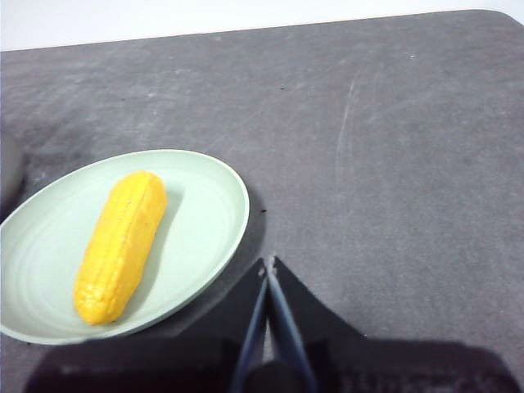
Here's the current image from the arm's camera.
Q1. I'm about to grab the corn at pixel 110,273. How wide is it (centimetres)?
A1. About 3.9 centimetres.

